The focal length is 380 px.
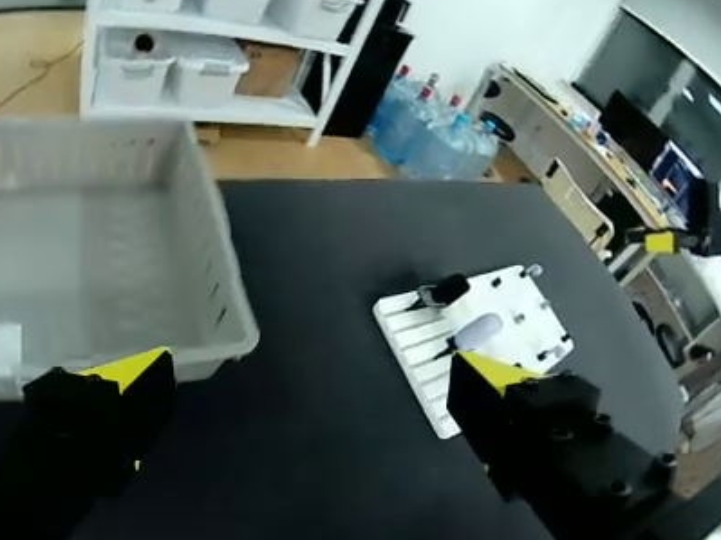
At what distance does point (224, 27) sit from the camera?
1157 millimetres

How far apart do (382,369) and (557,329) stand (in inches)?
12.27

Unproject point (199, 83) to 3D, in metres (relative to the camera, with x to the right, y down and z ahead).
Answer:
(-0.652, -0.757, 1.325)

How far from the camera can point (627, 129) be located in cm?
203.0

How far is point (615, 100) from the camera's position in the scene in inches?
79.84

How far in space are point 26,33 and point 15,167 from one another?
263.5 centimetres

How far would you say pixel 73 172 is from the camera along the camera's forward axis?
28.4cm

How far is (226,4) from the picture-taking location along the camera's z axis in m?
1.102

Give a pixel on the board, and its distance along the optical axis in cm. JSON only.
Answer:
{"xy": [494, 325], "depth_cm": 36.0}

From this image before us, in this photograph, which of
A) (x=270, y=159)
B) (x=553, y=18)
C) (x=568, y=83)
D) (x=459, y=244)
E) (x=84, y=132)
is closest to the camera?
(x=84, y=132)

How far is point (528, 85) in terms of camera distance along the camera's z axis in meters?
2.284

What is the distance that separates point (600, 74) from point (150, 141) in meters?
3.378

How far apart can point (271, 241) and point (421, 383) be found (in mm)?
206

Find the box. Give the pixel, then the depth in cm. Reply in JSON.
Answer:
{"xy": [224, 253], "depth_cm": 24.8}

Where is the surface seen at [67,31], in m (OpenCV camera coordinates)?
(-1.954, -1.562, 1.610)

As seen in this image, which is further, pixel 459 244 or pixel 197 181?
pixel 459 244

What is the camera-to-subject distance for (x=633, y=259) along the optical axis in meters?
2.064

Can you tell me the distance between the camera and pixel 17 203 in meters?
0.251

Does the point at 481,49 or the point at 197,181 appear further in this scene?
the point at 481,49
